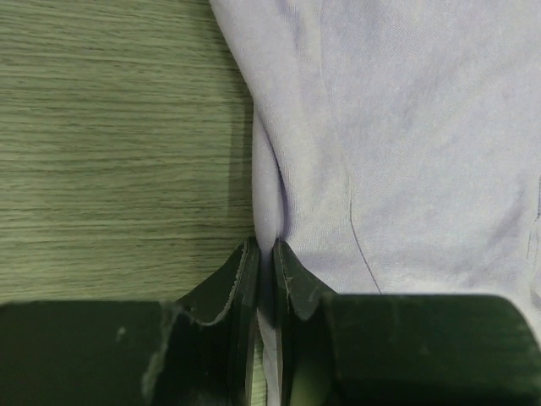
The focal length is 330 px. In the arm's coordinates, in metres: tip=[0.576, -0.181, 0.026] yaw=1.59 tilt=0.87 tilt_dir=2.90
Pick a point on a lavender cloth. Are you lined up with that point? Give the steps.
Lavender cloth: pixel (397, 118)
Where the gripper would land if it went straight down: (261, 244)
Gap right in the picture ≈ 0.068 m
Gap up in the picture ≈ 0.061 m
Picture right, in the arm's axes = (cos(yaw), sin(yaw)) = (cos(1.59), sin(1.59)) = (-0.019, 1.000)
Picture up, in the arm's axes = (-sin(yaw), cos(yaw)) = (-1.000, -0.019)
Move = gap right × picture right + gap up × picture up = 0.068 × (-0.019, 1.000) + 0.061 × (-1.000, -0.019) = (-0.062, 0.067) m
New position = tip + move = (0.576, -0.181) + (-0.062, 0.067) = (0.514, -0.114) m
Distance to move = √((-0.062)² + 0.067²) = 0.091 m
Lined up (within 0.02 m)? 0.091 ≥ 0.02, so no
